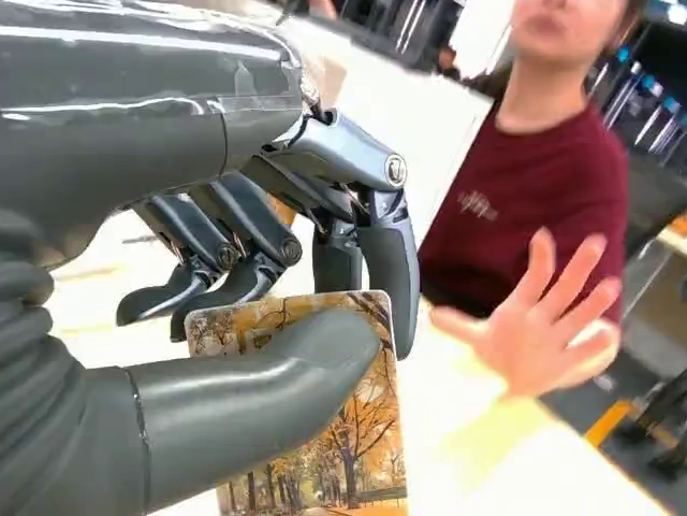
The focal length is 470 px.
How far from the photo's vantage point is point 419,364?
1.572 feet

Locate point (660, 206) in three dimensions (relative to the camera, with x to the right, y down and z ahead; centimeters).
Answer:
(51.9, -8.3, 74.0)

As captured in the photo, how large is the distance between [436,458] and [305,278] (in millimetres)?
209

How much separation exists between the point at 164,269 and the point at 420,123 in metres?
0.293

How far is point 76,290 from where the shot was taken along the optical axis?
1.253 ft

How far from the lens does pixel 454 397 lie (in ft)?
1.491

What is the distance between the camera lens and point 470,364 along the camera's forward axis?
1.692 feet

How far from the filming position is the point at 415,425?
400 mm

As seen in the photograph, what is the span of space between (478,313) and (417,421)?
322 millimetres

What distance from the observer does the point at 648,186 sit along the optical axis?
2.514ft

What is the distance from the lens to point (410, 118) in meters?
0.464

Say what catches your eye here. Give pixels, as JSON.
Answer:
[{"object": "card", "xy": [353, 441]}]

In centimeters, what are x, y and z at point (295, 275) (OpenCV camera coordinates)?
(-4.8, 1.8, 47.6)

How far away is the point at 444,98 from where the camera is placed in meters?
0.469
